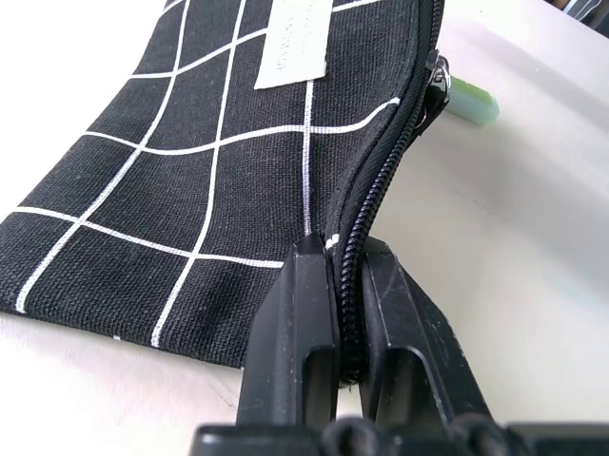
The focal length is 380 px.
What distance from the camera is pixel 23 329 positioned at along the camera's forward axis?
10.5 cm

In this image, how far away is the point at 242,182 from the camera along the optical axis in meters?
0.126

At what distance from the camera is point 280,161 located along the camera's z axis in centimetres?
12.2

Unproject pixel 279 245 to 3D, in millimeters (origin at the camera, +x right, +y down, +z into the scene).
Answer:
(-8, 5, 113)

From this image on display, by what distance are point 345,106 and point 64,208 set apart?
94 millimetres

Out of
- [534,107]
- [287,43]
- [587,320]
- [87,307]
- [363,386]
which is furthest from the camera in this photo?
[534,107]

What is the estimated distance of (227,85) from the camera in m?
0.149

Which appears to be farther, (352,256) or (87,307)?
(87,307)

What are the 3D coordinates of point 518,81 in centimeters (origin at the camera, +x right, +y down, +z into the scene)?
(17.7, -12.4, 30.6)

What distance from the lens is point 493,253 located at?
184 millimetres

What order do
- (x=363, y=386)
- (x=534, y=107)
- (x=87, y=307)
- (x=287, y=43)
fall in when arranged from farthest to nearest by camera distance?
(x=534, y=107)
(x=287, y=43)
(x=87, y=307)
(x=363, y=386)

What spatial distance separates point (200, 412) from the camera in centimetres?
10.2

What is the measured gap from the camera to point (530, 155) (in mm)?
248

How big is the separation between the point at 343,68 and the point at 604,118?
330 millimetres

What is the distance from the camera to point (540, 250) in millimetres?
199

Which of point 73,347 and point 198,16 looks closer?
point 73,347

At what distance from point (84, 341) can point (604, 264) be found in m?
0.259

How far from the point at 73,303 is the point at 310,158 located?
8.0 centimetres

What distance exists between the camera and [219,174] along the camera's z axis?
0.432 feet

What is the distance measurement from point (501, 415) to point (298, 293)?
0.116 metres

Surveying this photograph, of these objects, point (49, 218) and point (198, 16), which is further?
point (198, 16)

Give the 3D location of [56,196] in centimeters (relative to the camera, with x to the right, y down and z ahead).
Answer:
(-8.0, -1.1, 12.0)

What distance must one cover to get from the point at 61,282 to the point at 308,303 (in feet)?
0.262
